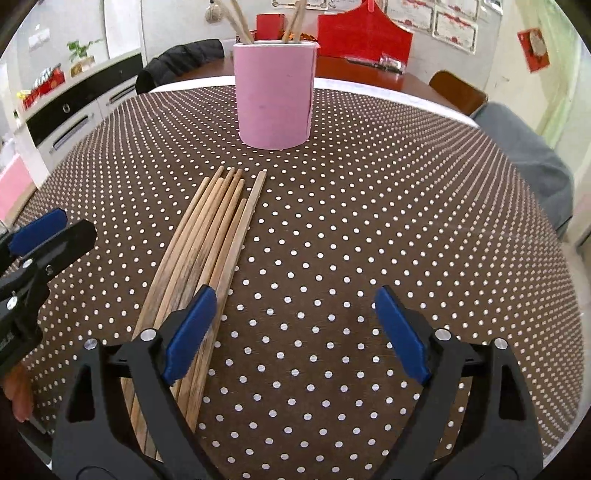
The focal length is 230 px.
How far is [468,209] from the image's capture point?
0.180 m

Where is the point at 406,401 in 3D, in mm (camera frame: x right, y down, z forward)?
(59, 89, 90)

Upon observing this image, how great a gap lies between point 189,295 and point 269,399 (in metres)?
0.073

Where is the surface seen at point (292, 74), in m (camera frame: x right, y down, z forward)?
(-0.002, -0.142, 0.159)

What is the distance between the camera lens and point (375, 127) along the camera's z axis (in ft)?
0.869

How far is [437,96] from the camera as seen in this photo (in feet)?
1.570

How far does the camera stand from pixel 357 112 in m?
0.290

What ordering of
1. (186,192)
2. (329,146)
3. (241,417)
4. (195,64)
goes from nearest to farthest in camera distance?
(241,417)
(186,192)
(329,146)
(195,64)

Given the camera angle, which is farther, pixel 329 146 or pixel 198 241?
pixel 329 146

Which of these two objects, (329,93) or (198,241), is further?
(329,93)

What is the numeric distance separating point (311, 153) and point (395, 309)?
176mm

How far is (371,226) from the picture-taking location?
16.3 centimetres

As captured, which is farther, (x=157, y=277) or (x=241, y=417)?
(x=157, y=277)

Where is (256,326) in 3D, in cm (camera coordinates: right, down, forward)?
(-2.1, 4.7, 11.8)

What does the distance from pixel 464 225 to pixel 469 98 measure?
2.490ft

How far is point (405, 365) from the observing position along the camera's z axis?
0.071m

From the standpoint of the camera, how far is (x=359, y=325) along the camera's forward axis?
119mm

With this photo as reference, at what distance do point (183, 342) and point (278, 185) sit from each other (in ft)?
0.468

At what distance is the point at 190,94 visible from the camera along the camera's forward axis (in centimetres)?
34.2

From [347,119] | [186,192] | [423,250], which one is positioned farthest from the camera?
[347,119]

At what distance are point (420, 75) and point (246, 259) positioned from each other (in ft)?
4.313

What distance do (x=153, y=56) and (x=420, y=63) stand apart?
5.101 ft

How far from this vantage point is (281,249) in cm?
14.8
